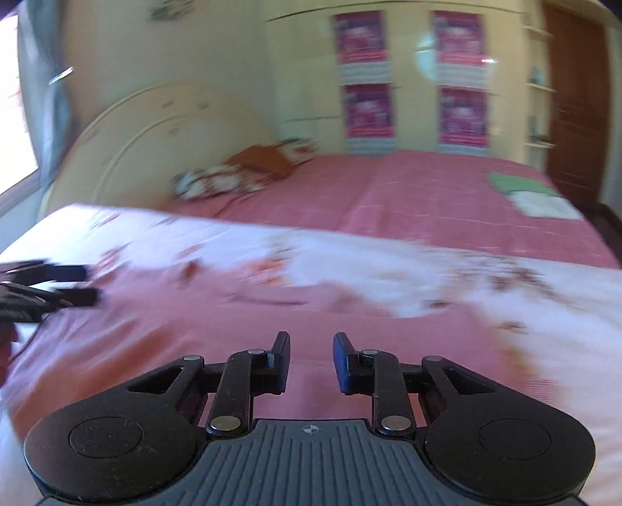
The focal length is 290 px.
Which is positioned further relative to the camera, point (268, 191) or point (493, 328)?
point (268, 191)

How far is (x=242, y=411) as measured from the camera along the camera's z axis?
6.1 centimetres

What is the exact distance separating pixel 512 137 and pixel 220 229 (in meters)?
2.270

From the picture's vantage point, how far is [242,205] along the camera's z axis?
1.290 m

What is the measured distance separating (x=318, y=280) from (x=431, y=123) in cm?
212.9

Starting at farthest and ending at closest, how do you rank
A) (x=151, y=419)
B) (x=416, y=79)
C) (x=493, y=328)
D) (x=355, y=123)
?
1. (x=355, y=123)
2. (x=416, y=79)
3. (x=493, y=328)
4. (x=151, y=419)

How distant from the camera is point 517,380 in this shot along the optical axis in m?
0.153

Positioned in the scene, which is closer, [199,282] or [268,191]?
[199,282]

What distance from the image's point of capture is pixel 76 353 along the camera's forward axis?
0.226 metres

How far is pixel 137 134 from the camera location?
1090 mm

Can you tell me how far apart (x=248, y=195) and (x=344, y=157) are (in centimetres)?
78.7

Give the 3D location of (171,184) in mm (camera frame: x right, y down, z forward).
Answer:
(-736, -449, 1359)

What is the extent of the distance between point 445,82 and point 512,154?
746mm

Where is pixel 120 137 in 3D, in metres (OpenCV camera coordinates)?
(-0.864, -0.601, 1.010)

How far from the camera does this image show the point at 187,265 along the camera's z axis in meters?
0.327

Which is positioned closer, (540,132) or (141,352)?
(141,352)

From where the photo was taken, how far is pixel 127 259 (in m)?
0.382

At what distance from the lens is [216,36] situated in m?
1.397

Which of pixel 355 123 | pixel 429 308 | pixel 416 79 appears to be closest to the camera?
pixel 429 308

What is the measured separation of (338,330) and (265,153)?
5.267 ft

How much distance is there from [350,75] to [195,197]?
1.560 m

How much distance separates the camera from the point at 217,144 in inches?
63.94

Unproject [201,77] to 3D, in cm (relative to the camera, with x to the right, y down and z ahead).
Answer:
(-67.2, -118.0, 141.1)
